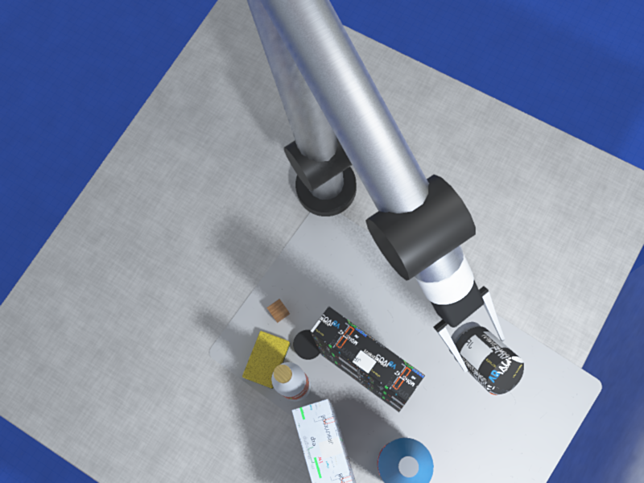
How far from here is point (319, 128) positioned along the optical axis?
122.3 centimetres

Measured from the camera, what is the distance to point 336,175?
4.600 ft

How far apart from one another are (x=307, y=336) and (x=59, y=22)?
167.6 centimetres

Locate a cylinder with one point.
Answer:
[305, 345]

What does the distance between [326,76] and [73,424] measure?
94.2cm

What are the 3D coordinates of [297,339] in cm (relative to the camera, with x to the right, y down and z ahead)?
(-4.9, 19.5, 143.3)

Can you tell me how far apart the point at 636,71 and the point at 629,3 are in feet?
0.820

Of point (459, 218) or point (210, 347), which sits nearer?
point (459, 218)

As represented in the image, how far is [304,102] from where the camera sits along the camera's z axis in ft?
3.771

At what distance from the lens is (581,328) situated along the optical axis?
56.27 inches

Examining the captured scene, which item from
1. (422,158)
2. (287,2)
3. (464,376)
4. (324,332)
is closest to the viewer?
(287,2)

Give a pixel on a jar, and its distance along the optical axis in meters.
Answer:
(488, 358), 1.099 meters

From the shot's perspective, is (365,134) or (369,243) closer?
(365,134)

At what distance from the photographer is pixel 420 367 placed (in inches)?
56.10

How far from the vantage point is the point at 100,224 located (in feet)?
5.102

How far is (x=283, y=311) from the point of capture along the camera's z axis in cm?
144.1

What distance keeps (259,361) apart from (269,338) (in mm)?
48

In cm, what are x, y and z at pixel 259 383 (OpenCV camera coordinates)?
(-12.2, 27.9, 141.4)

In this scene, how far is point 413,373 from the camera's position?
3.697 feet
